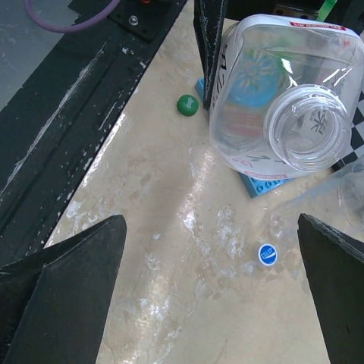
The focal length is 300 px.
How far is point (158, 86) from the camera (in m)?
0.425
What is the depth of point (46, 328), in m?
0.080
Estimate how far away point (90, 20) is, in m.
0.356
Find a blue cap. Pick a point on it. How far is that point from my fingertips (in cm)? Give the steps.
Where the fingertips would meet: pixel (211, 222), depth ≈ 14.9 cm
Blue cap: pixel (268, 254), depth ≈ 39.5 cm
Forward = object depth − fingertip depth = 39.5 − 14.9 = 24.6 cm
Right of the fingertips ≈ 7.3 cm
Down from the fingertips ≈ 7.2 cm
Straight-line distance = √(forward² + right² + down²) = √(24.6² + 7.3² + 7.2²) = 26.7 cm
